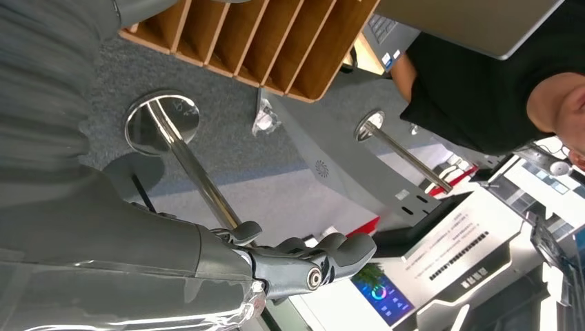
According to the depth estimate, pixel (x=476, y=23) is 10 in from the camera.
